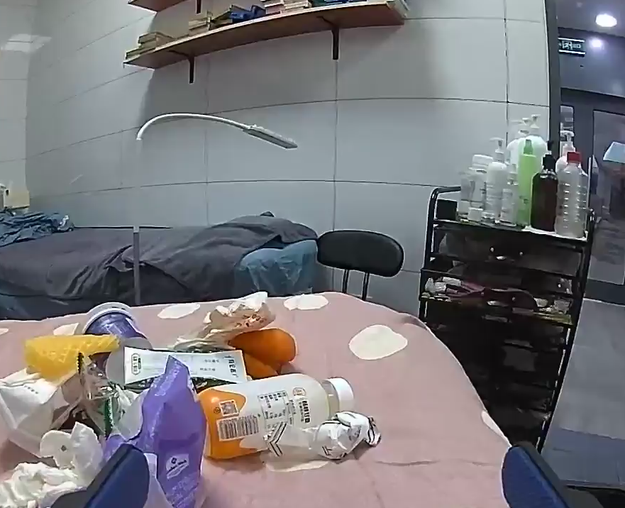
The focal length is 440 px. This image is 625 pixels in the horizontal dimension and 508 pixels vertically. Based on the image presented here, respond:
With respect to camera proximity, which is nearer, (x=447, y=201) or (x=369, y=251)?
(x=447, y=201)

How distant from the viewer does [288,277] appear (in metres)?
1.237

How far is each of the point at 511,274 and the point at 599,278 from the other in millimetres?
3832

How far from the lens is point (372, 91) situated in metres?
1.429

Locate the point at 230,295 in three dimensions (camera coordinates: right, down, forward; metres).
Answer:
(-0.203, 0.100, 1.072)

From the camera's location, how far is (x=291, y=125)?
1589 millimetres

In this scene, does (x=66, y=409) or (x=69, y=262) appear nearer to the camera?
(x=66, y=409)

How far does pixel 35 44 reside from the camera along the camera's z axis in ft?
7.756

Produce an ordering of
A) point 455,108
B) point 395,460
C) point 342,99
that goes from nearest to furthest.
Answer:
1. point 395,460
2. point 455,108
3. point 342,99

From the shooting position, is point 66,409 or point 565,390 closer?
point 66,409

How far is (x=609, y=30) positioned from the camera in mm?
3186

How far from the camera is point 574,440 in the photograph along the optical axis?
1333 mm

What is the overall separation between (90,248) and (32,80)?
1.922m

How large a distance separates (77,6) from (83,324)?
263.2cm

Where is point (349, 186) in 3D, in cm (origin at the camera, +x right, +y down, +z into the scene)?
(12.8, -23.8, 152.5)

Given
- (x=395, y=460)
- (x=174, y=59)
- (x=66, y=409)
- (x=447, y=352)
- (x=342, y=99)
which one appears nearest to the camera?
(x=395, y=460)

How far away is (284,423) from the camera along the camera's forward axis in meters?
0.332

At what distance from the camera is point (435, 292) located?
2.777ft

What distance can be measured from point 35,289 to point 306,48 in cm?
129.4

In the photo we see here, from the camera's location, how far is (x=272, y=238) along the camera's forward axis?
1241 millimetres

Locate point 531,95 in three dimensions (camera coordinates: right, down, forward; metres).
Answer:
(0.668, -0.524, 1.189)

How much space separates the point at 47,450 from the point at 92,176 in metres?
2.259

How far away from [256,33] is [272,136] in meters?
0.551
